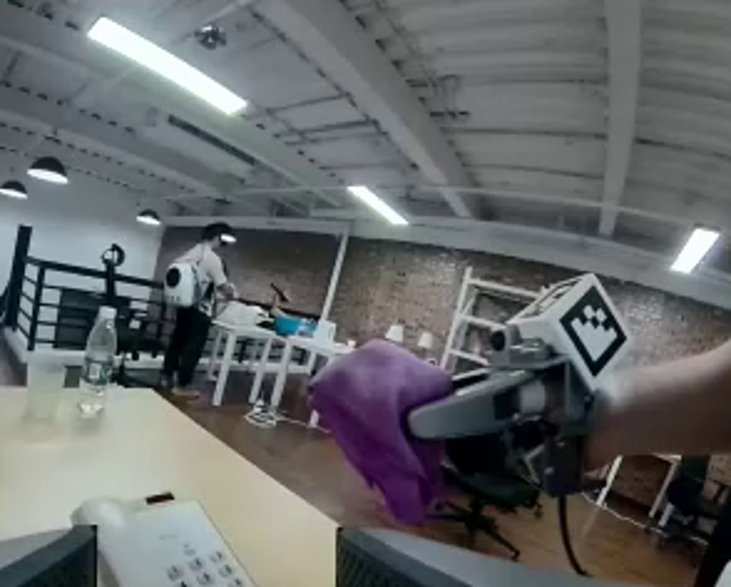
From the camera's viewpoint, is the spot at pixel x=488, y=90 closer in than the spot at pixel x=453, y=242?
yes
What distance separates the spot at pixel x=28, y=287 from the camera in m? Tell me briefly.
2.96 meters from the camera.
what is the distance from camera to the spot at pixel x=70, y=46 minus the distance to the spot at pixel x=180, y=553
[m] Tell me briefly.
Close to 1.98 meters.
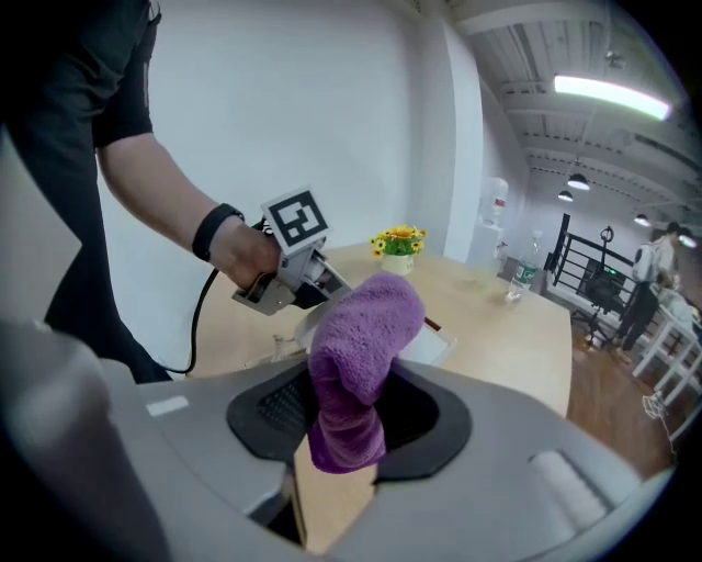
From the camera's viewpoint, is the spot at pixel x=449, y=312 closer in than the spot at pixel x=377, y=191?
yes
What distance separates the spot at pixel x=234, y=380 from the camera in m? Tell me briefly.
0.06 meters from the camera.
what is the distance from camera to the spot at pixel x=438, y=312 minus the distance to the spot at pixel x=286, y=209
[m] Tell me briefly.
Close to 0.24 meters.
